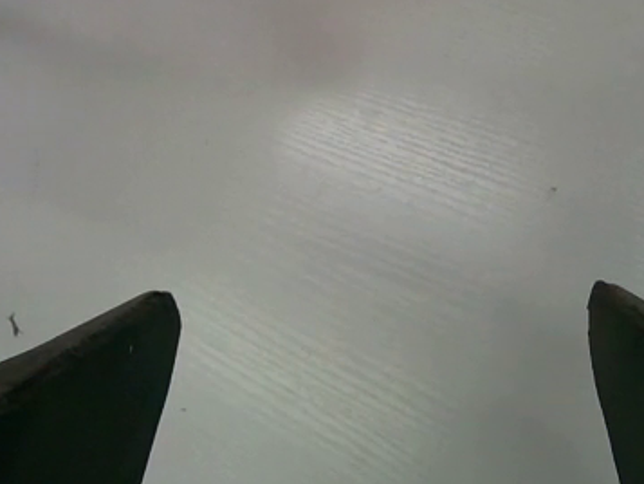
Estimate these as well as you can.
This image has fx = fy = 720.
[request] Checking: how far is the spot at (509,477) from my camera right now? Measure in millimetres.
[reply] about 289 mm
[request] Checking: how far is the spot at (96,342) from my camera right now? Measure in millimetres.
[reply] about 117 mm
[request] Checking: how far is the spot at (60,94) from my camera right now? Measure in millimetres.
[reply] about 405 mm
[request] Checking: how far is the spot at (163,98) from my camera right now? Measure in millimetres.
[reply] about 376 mm
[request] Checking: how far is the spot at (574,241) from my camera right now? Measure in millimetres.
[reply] about 285 mm
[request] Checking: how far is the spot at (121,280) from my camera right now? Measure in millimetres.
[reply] about 377 mm
